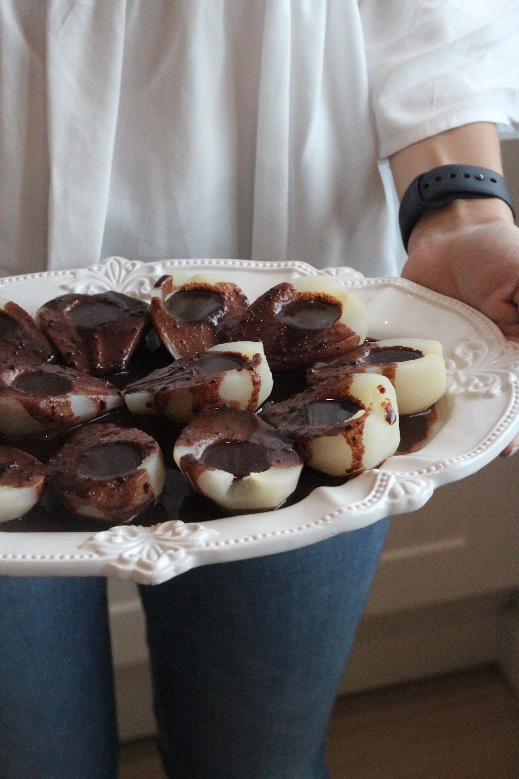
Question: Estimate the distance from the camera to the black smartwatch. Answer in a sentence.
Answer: From the viewpoint of this photo, the black smartwatch is 707 millimetres away.

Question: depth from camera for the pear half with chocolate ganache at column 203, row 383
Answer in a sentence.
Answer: The distance from the camera to the pear half with chocolate ganache at column 203, row 383 is 580 millimetres.

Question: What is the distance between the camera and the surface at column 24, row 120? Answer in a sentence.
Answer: The scene depth at the surface at column 24, row 120 is 680 millimetres.

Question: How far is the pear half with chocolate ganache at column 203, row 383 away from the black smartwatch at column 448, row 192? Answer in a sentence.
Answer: The estimated distance from the black smartwatch at column 448, row 192 to the pear half with chocolate ganache at column 203, row 383 is 221 millimetres.

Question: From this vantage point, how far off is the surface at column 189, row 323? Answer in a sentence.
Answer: In this image, the depth of the surface at column 189, row 323 is roughly 644 millimetres.

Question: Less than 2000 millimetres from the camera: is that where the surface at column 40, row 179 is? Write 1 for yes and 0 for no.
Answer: 1

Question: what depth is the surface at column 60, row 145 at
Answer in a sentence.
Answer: The range from the camera to the surface at column 60, row 145 is 679 millimetres.

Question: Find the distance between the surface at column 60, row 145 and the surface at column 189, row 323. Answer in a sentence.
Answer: From the surface at column 60, row 145 to the surface at column 189, row 323 it is 133 millimetres.

